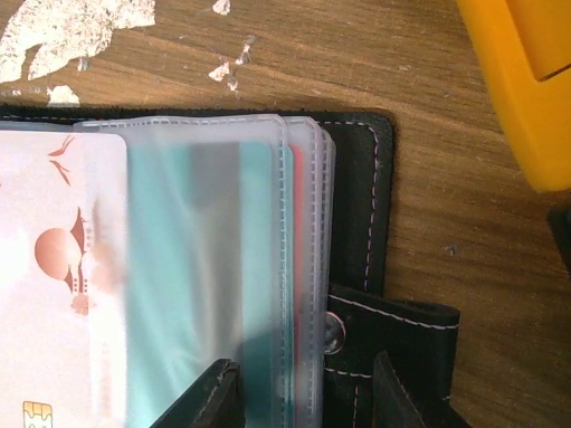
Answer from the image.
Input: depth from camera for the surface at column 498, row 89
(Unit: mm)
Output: 64 millimeters.
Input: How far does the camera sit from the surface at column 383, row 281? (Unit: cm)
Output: 9.8 centimeters.
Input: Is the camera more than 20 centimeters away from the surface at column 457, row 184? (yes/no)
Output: No.
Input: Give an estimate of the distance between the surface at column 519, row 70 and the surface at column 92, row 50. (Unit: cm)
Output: 10.6 centimeters.
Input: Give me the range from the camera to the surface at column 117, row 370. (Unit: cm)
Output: 10.8 centimeters.
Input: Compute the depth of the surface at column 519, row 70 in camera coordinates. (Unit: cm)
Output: 6.0 centimeters.
